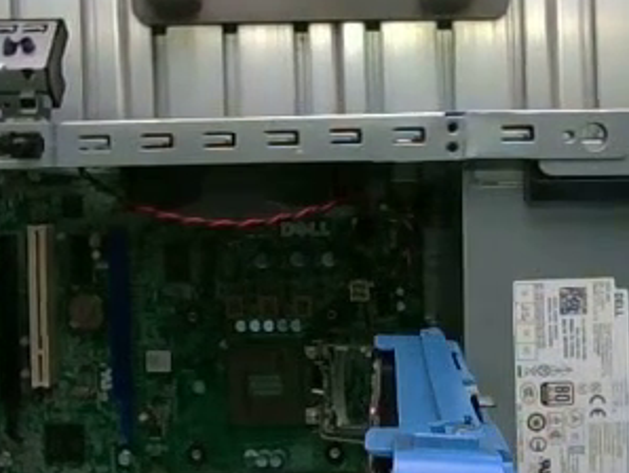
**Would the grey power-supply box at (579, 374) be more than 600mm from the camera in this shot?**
no

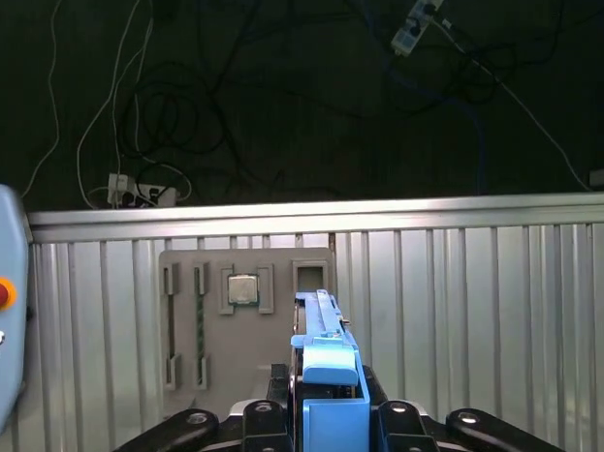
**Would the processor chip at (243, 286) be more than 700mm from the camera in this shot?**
no

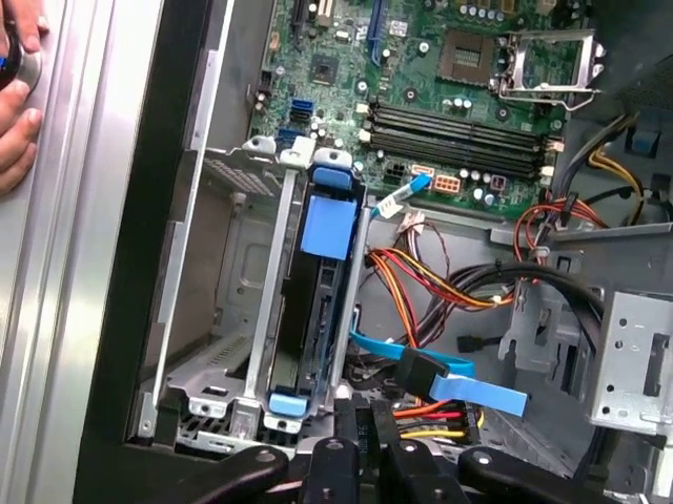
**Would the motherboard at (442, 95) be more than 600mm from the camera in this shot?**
no

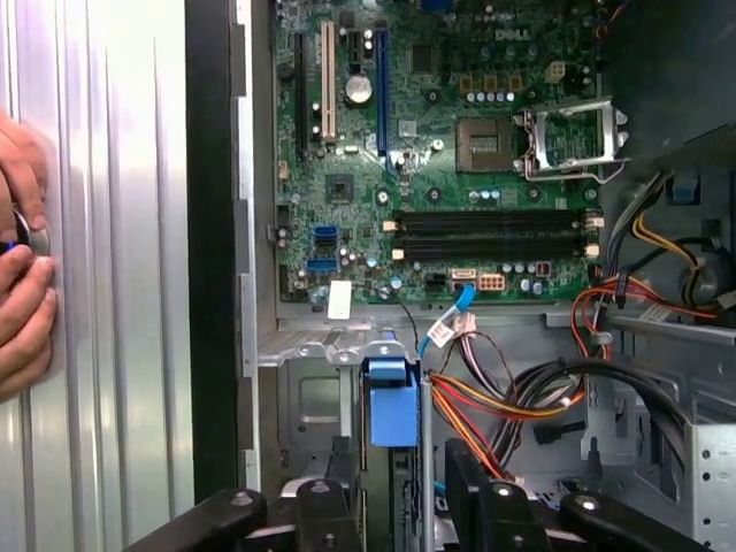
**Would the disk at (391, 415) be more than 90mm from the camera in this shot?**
yes

